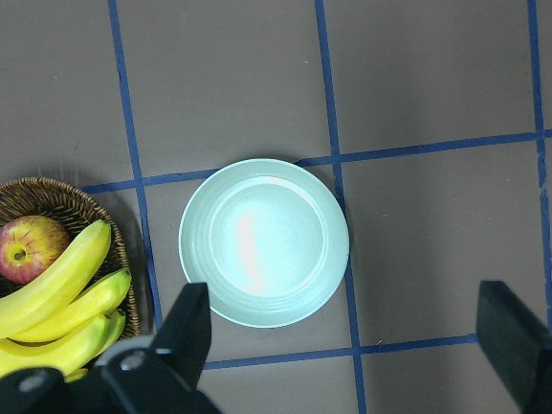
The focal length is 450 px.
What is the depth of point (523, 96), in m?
0.515
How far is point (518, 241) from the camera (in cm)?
53.2
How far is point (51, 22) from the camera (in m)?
0.516
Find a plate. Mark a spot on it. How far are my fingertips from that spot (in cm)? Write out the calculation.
Where the fingertips would meet: pixel (343, 291), depth ≈ 15.9 cm
Plate: pixel (263, 234), depth ≈ 52.9 cm
Ahead = object depth - fingertip depth = 52.9 - 15.9 = 37.0 cm
Right of the fingertips ≈ -6.7 cm
Down from the fingertips ≈ 2.3 cm
Distance = √(ahead² + right² + down²) = √(37.0² + (-6.7)² + 2.3²) = 37.7 cm
